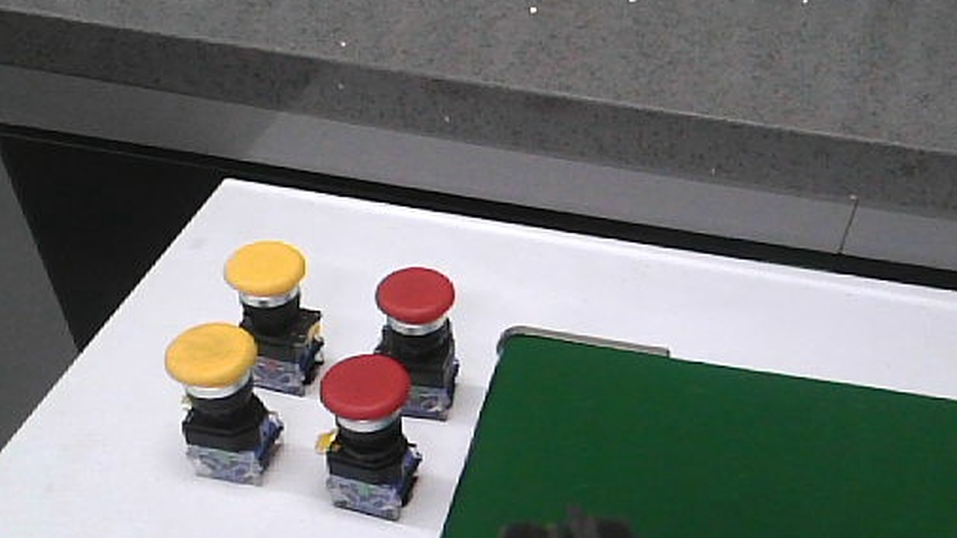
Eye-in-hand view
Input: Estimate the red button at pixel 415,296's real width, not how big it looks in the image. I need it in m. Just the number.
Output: 0.037
